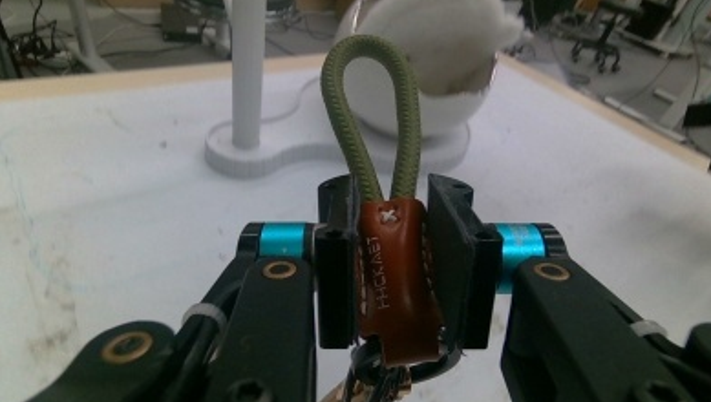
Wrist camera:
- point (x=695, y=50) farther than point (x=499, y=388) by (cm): 350
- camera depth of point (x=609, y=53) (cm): 343
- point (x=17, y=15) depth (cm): 179
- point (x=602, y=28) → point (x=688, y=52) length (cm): 94
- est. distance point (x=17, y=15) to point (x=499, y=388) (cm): 243
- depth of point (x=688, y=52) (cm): 375
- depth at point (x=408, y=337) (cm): 9
